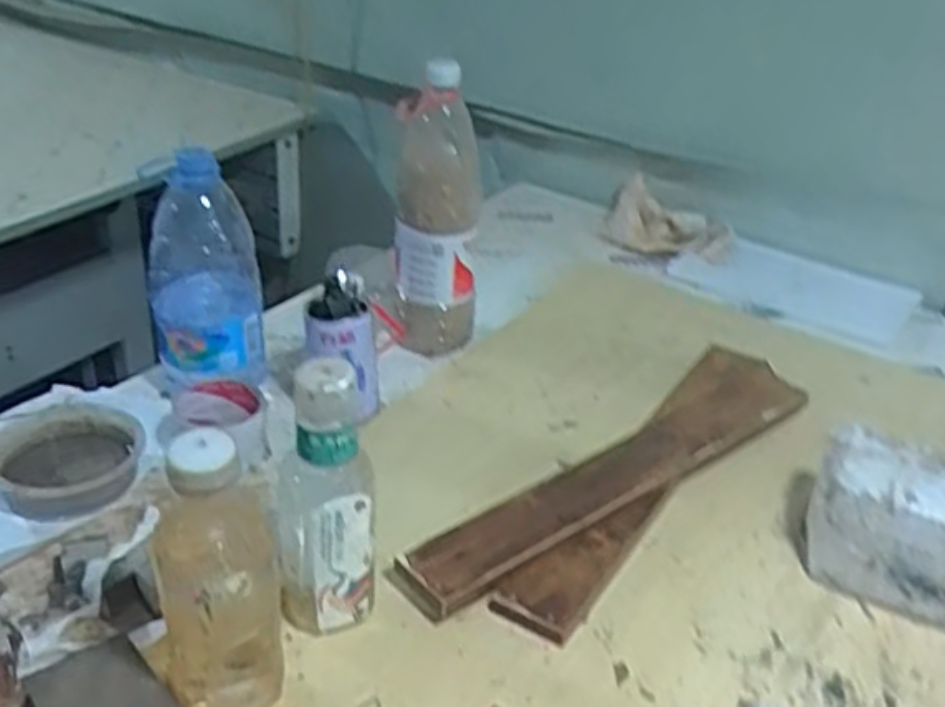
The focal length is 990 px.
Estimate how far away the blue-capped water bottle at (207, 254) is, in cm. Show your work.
Edges: (195, 148), (212, 380)
Real span ≈ 21.6 cm
Apparent span = √((212 − 195)² + (380 − 148)²) = 233 px
Depth = focal length × real span ÷ apparent span = 990 × 21.6 ÷ 233 = 91.8 cm
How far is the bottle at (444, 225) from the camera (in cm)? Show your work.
Edges: (438, 59), (438, 356)
Real span ≈ 30.4 cm
Apparent span = 356 − 59 = 297 px
Depth = focal length × real span ÷ apparent span = 990 × 30.4 ÷ 297 = 101.3 cm
